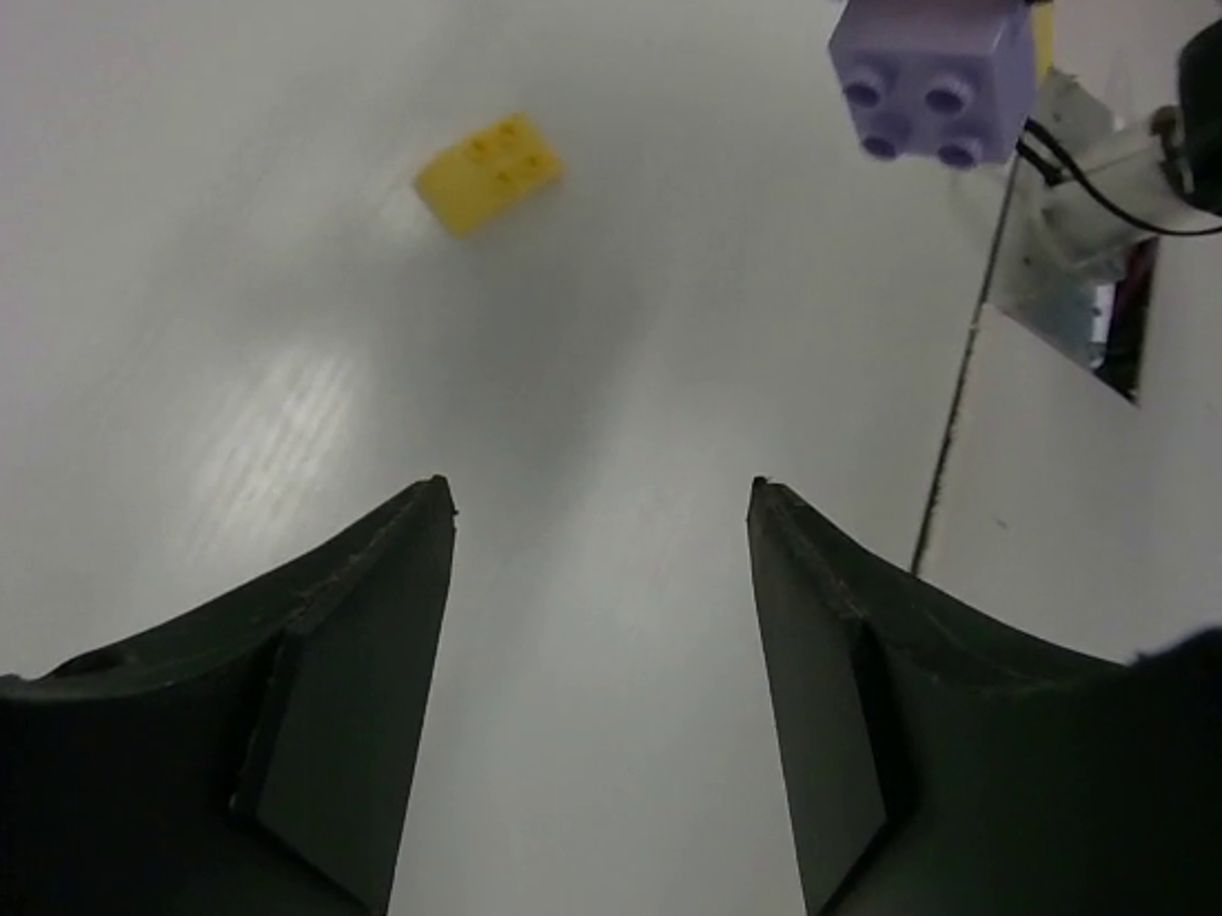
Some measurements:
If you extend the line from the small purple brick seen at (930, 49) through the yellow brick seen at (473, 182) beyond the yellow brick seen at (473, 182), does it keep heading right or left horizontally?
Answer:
Left.
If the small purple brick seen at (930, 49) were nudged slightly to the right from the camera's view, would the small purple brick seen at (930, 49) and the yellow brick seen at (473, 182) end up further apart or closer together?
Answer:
Further apart.
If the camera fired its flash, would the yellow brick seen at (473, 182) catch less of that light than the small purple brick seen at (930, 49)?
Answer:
Yes.
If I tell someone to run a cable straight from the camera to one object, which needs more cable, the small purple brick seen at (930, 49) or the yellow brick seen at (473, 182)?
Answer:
The yellow brick.
